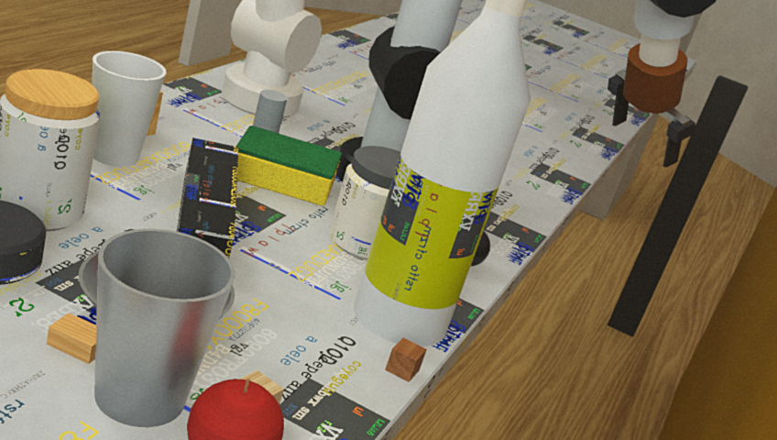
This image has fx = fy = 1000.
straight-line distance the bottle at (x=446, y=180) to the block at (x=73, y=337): 309 mm
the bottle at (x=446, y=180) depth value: 806 mm
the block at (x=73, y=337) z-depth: 731 mm
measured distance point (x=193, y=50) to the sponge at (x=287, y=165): 2572 mm
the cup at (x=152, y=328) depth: 642 mm
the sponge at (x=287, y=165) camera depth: 1055 mm
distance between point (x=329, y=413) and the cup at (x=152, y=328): 178 mm
